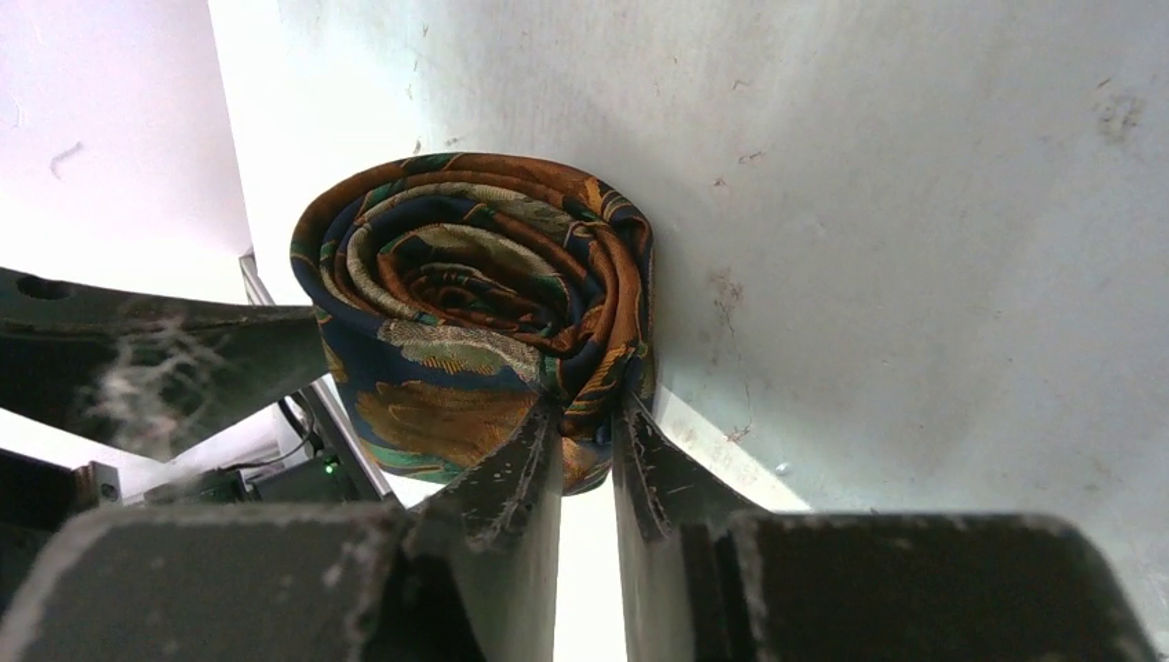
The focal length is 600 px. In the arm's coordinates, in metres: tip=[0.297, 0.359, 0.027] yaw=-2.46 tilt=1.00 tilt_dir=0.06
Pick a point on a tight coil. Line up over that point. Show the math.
Tight coil: pixel (470, 305)
Spot straight below the gripper: (643, 381)
Gap right in the picture ≈ -0.025 m
Gap up in the picture ≈ 0.023 m
Picture right, in the arm's axes = (cos(yaw), sin(yaw)) = (cos(-2.46), sin(-2.46)) = (-0.777, -0.630)
Picture up, in the arm's axes = (-sin(yaw), cos(yaw)) = (0.630, -0.777)
Move = gap right · picture right + gap up · picture up = -0.025 · (-0.777, -0.630) + 0.023 · (0.630, -0.777) = (0.034, -0.002) m
Target = tip + move = (0.297, 0.359) + (0.034, -0.002) = (0.331, 0.357) m
Distance to move = √(0.034² + (-0.002)²) = 0.034 m
Already lined up (within 0.02 m)? 0.034 ≥ 0.02, so no
